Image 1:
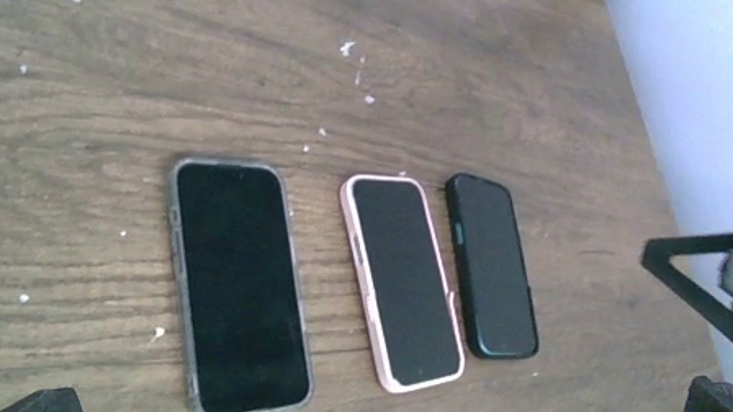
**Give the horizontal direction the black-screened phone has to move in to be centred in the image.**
Right

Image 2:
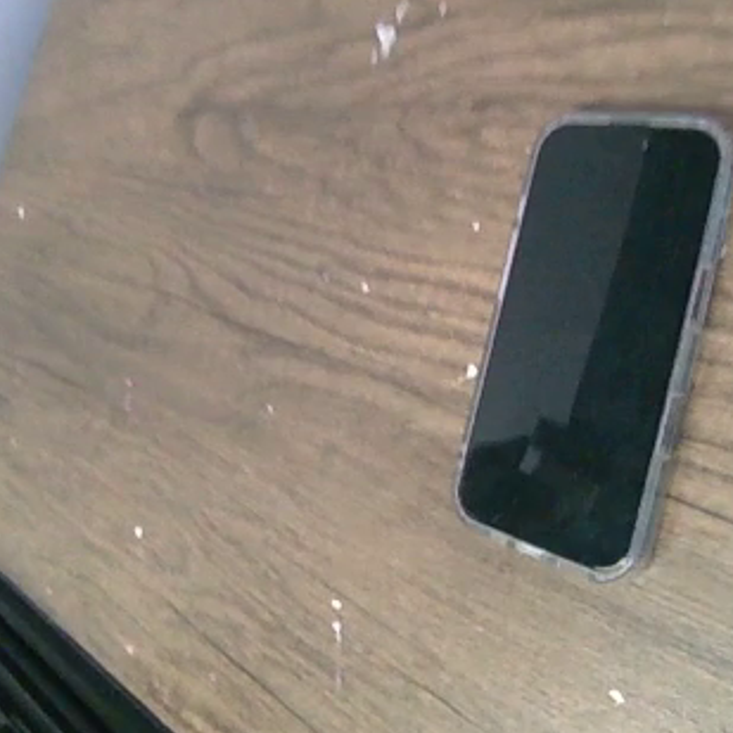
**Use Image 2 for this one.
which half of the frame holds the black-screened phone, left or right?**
Right

